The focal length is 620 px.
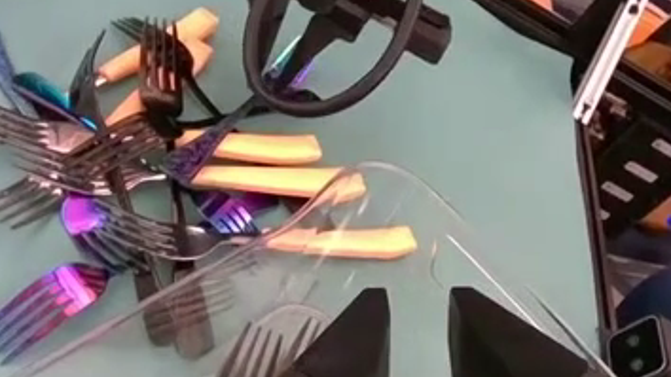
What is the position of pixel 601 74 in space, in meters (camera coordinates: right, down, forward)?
(0.285, -0.122, 0.647)

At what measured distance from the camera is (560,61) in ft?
2.309

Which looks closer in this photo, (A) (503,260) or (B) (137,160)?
(B) (137,160)

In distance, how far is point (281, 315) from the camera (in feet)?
1.087

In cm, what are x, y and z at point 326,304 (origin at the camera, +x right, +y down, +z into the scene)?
(-0.4, 6.6, 35.0)

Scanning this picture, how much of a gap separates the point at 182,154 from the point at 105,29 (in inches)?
4.99

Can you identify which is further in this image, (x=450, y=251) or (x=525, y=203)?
(x=525, y=203)

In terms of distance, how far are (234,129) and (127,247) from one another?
0.118 meters

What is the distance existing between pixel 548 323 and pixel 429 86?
0.233 meters

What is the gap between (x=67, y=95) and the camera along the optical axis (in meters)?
0.358

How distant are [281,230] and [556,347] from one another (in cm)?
29.3

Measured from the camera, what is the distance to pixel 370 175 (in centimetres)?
43.4

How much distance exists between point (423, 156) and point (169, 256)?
22.9 cm

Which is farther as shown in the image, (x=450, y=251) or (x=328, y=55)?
(x=328, y=55)

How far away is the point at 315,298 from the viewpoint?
1.142 feet

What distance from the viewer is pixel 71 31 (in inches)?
15.84

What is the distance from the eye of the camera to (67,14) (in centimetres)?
41.1

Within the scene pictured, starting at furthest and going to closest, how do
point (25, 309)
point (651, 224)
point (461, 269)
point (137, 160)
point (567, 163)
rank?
point (651, 224) → point (567, 163) → point (461, 269) → point (137, 160) → point (25, 309)

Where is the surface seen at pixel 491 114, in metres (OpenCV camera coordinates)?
(0.145, -0.068, 0.562)

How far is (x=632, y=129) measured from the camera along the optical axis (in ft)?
2.423

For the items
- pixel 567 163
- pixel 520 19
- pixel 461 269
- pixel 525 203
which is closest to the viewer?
pixel 461 269

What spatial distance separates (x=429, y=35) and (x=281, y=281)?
0.163 m

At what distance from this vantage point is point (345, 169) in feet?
1.344
